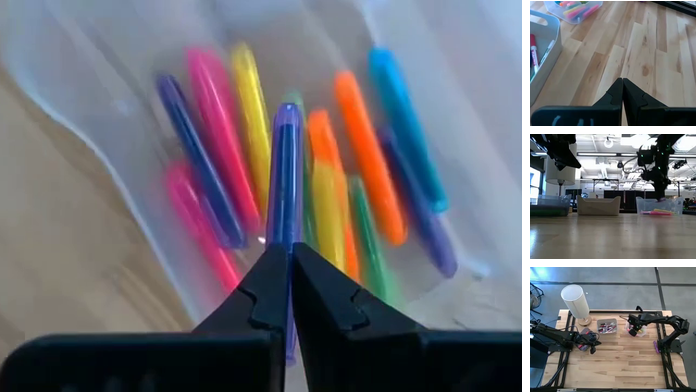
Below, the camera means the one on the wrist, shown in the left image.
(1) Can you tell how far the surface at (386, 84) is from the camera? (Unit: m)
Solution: The camera is 0.165 m from the surface at (386, 84).
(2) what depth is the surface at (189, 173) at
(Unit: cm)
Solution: I'd estimate 16.5 cm.
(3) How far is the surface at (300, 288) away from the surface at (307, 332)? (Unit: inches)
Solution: Around 0.4 in, point to point.
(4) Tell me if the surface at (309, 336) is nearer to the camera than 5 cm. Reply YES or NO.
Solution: NO
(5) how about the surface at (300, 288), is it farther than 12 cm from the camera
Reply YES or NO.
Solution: NO
